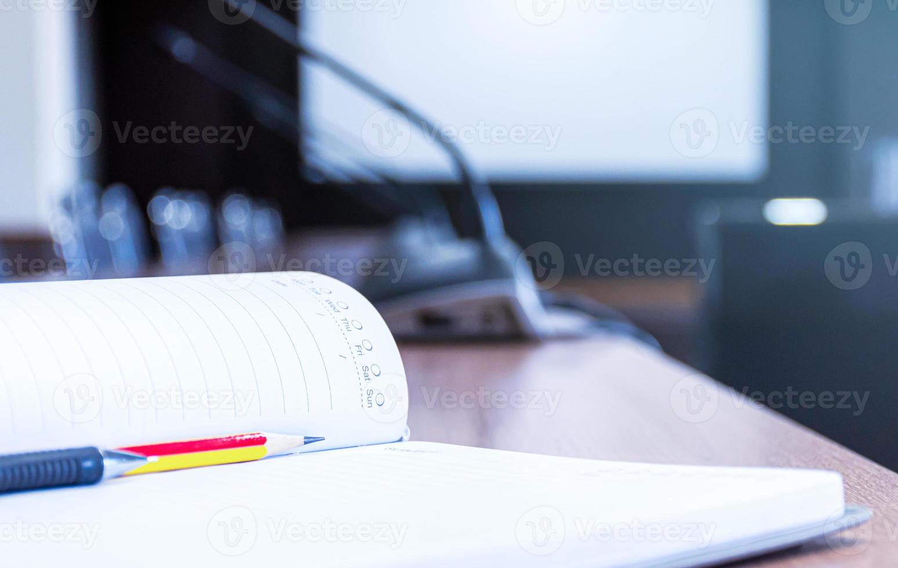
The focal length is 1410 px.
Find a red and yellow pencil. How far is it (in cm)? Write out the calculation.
Pixel: (217, 450)
Edge pixels: (121, 448), (322, 438)
Span in pixels = sqrt((322 - 121)^2 + (448 - 438)^2) = 201 px
Actual span: about 6.2 cm
Distance = focal length * actual span / span in pixels = 1410 * 6.2 / 201 = 43.5 cm
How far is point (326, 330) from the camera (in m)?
0.472
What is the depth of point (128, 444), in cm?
42.6
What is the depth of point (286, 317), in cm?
47.1
